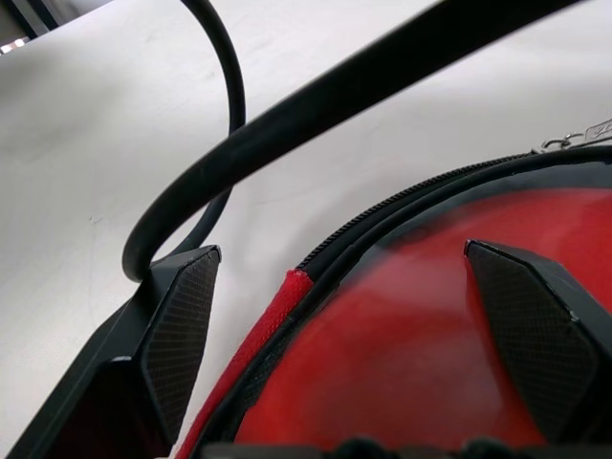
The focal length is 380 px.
Compare the depth of the surface at column 413, row 208 and the surface at column 373, row 177. Which is farther?

surface at column 373, row 177

Would the surface at column 176, row 274 be farther from the viewpoint than the surface at column 235, row 253?

No.

I'd like the distance from the camera to the surface at column 566, row 306. [centimeters] Just the number.

6.5

In the actual world, the surface at column 235, row 253 is how far from the surface at column 253, row 379, in centimeters? Just the number.

6.0

Does the surface at column 446, row 268 lie beyond 21 centimeters of the camera?

No.

depth of the surface at column 253, row 379
[centimeters] Just the number.

9.0

Measure the surface at column 446, row 268 to the surface at column 566, row 306, straight line. [centimeters] Just the number.

4.0

